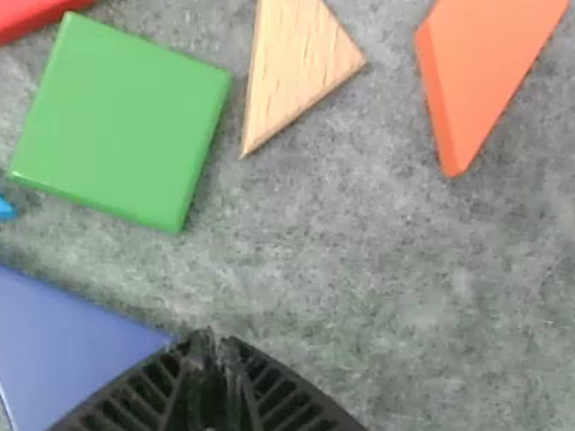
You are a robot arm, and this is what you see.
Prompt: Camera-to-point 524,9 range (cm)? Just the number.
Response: 15.1

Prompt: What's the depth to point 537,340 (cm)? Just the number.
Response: 15.0

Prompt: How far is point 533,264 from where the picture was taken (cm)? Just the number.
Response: 15.3

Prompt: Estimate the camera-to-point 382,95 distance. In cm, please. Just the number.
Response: 15.1

